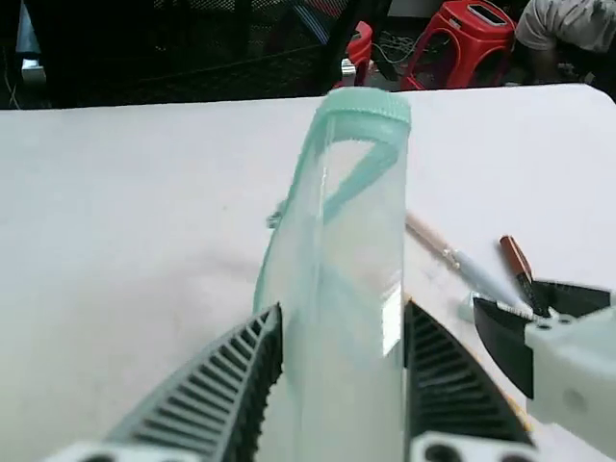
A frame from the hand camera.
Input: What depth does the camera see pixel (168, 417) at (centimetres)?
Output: 9 centimetres
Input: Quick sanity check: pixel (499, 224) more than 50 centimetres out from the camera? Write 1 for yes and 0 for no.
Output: 0
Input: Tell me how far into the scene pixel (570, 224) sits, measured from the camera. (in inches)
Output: 15 inches
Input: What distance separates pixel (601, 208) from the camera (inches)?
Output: 15 inches
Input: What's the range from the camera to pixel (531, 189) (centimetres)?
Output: 39 centimetres
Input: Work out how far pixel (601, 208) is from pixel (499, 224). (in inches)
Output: 4 inches
